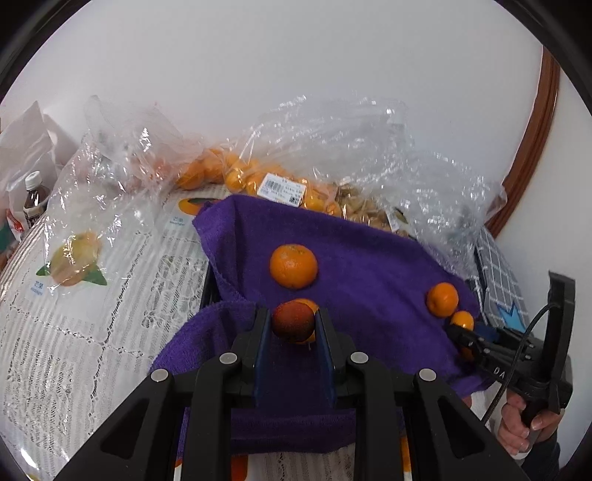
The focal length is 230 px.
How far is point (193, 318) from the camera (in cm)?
11.6
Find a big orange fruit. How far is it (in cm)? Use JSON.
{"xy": [292, 262], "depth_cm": 18.6}
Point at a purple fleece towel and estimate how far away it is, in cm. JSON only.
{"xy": [373, 283], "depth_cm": 24.4}
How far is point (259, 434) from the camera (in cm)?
8.6
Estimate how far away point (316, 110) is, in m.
0.274
